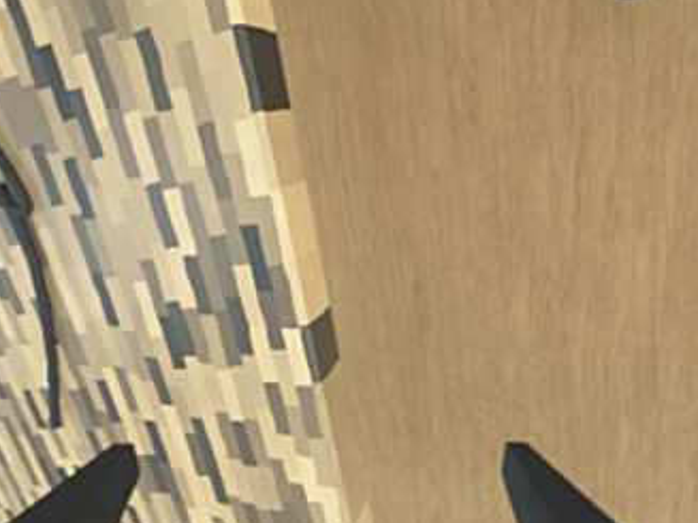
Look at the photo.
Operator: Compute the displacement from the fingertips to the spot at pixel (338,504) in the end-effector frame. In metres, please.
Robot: right 0.003 / down 0.111 / forward 0.094
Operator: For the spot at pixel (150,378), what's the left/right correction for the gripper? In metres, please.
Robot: left 0.107
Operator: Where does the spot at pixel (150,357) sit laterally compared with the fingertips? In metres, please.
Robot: left 0.105
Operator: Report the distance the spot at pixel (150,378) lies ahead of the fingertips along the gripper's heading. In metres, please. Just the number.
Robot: 0.136
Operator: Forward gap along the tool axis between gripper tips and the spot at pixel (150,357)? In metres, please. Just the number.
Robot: 0.135
